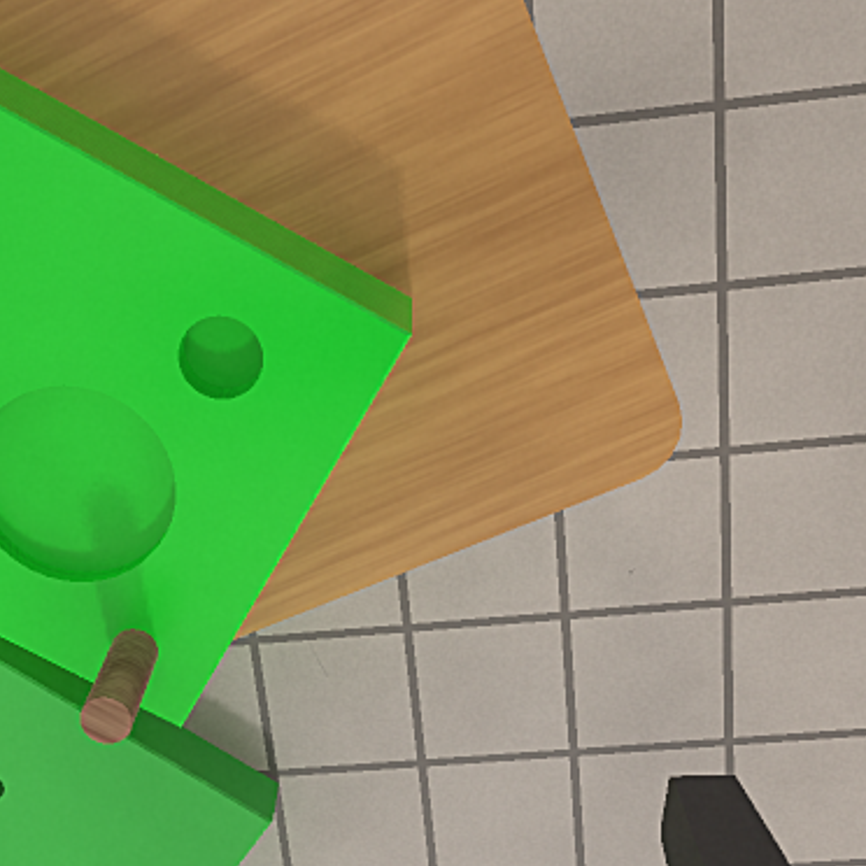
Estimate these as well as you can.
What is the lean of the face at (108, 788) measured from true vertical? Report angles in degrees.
90
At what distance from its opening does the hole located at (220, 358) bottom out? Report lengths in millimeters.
7
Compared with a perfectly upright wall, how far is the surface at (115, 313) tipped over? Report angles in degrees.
90
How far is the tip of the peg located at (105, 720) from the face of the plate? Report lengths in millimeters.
24
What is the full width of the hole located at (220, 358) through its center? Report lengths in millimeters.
13
